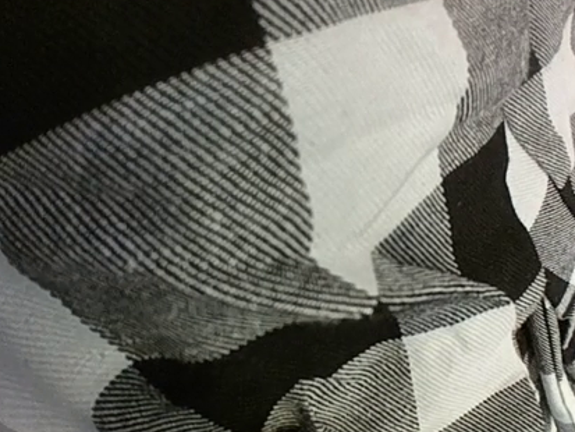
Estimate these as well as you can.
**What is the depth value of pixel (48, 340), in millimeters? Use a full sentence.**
From where the picture was taken, pixel (48, 340) is about 54mm away.

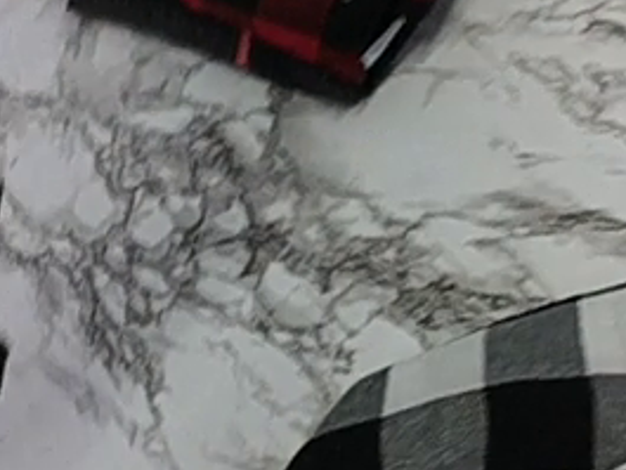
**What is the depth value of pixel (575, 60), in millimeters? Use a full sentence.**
From where the picture was taken, pixel (575, 60) is about 403mm away.

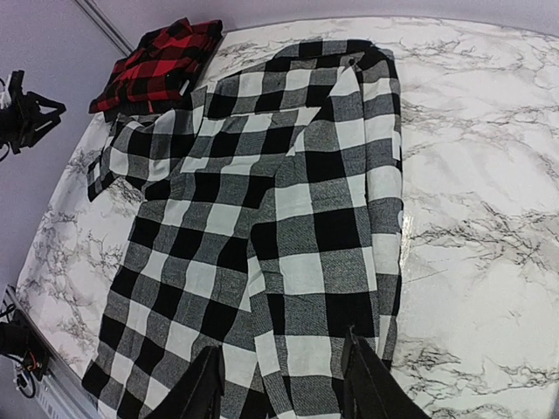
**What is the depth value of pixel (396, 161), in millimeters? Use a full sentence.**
From where the picture was taken, pixel (396, 161) is about 288mm away.

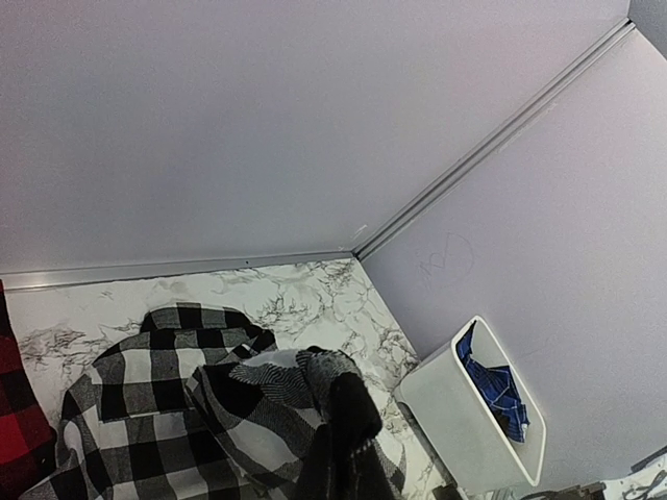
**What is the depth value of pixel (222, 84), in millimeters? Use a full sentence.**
From where the picture was taken, pixel (222, 84) is about 296mm away.

